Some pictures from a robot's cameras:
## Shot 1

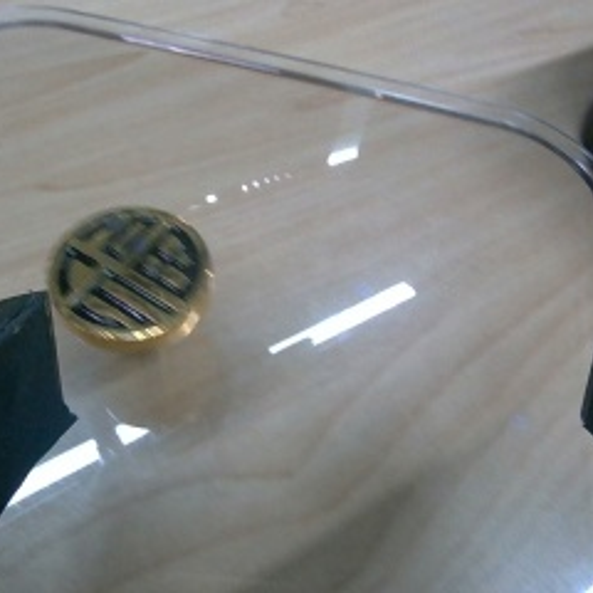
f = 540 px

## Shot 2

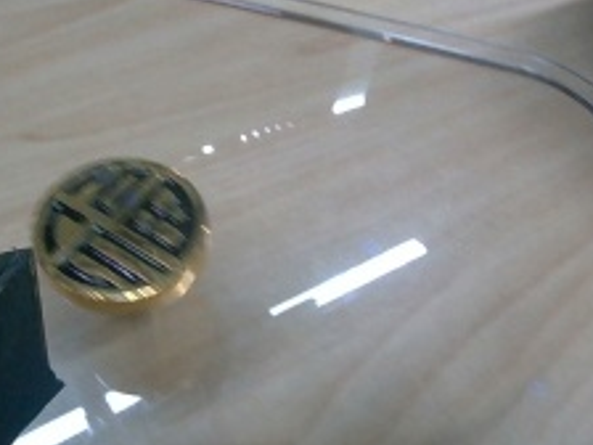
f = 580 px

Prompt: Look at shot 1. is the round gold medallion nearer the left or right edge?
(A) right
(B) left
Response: B

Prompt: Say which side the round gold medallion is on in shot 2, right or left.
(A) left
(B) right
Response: A

